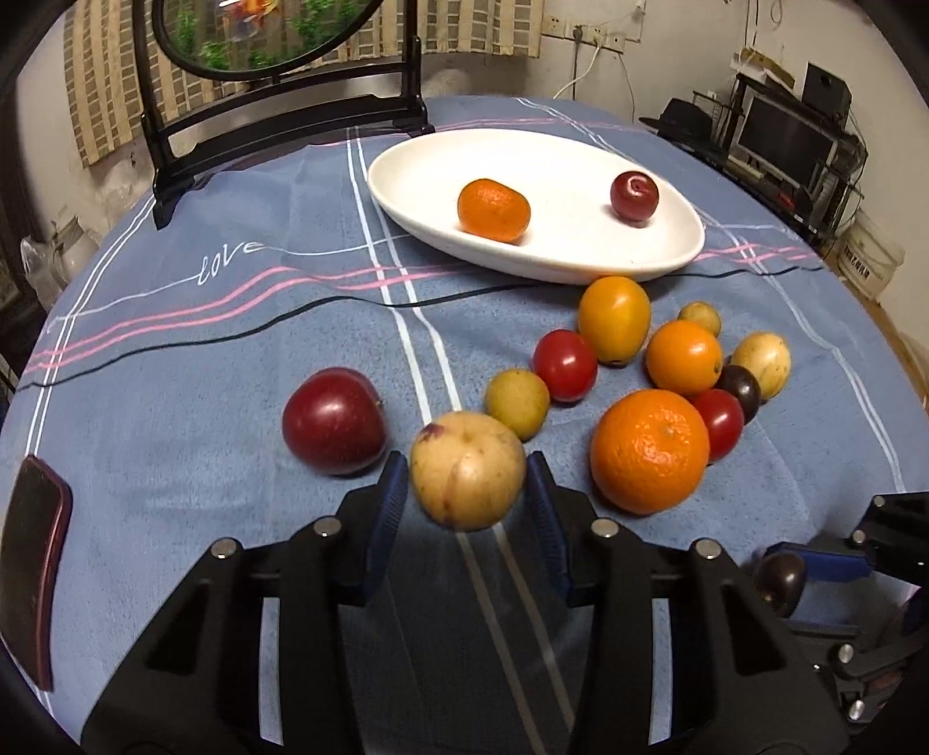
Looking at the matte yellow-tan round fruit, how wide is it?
3.7 centimeters
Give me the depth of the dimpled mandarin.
18.7 centimeters
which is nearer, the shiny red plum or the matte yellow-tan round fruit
The matte yellow-tan round fruit
